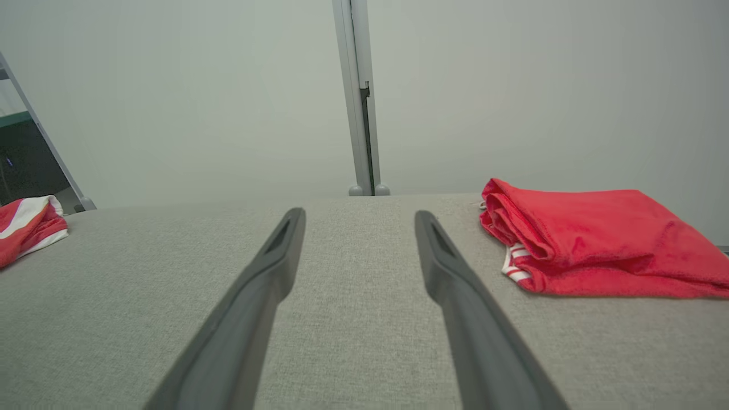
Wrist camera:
[request] the spot at [638, 48] vs the spot at [310, 282], which is further away
[reply] spot at [638, 48]
[request] If you stretched a string from the folded garment at [592, 236] straight to the spot at [638, 48], how long would it be? I need it in centimetres. Roughly is fine. Number only.
[reply] 52
[request] dist the spot at [312, 50] to the spot at [400, 230]? I need it in centimetres. Roughly is fine. Number only.
[reply] 48
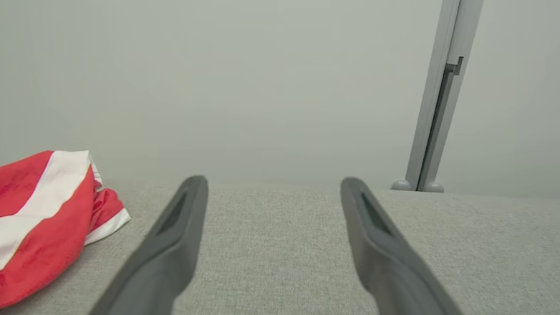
[request] the spot at [234, 147] vs the spot at [402, 42], which is further away
[reply] spot at [234, 147]
[request] If you stretched a string from the spot at [44, 140] straight to the spot at [234, 147], how long would it be? I need it in centimetres. Roughly is fine. Number only.
[reply] 43
[request] dist the spot at [398, 277] to the spot at [402, 42]? I need it in centimetres. Roughly is fine. Number only.
[reply] 65
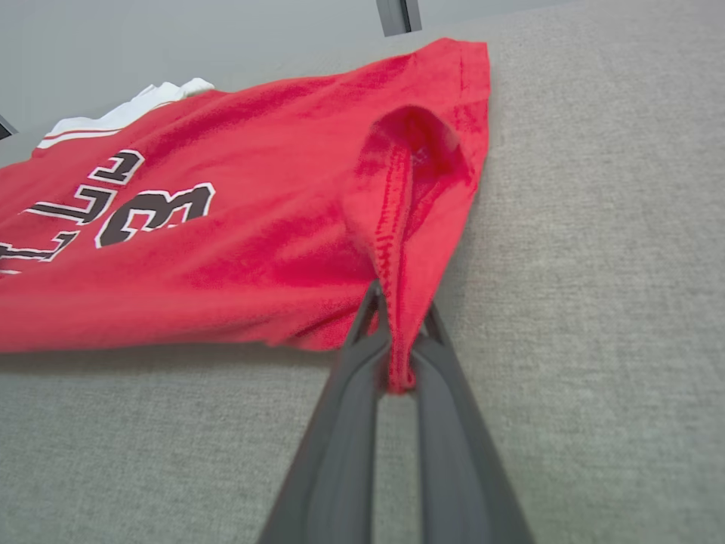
[request] the garment at [223, 226] vs the spot at [593, 43], which is further away
[reply] spot at [593, 43]
[request] If you stretched a string from the spot at [212, 100] straight to the garment at [223, 226], how long would it be? I need it in centimetres. Roughly is fine. Number only.
[reply] 13
[request] dist the spot at [186, 125] to the spot at [593, 43]? I need it in centimetres. Roughly is fine. Number only.
[reply] 27
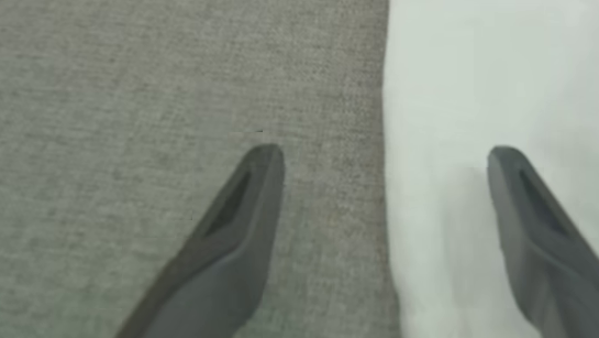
[request] the spot at [468, 277] vs the spot at [527, 13], which is further away
[reply] spot at [527, 13]
[request] If you stretched a string from the spot at [306, 268] straight to the spot at [342, 307], how long would it be? I need it in centimetres. Roughly is fine. Number only.
[reply] 1
[request] dist the spot at [468, 277] to the spot at [527, 13]? I need it in centimetres. Roughly is fine. Number only.
[reply] 8
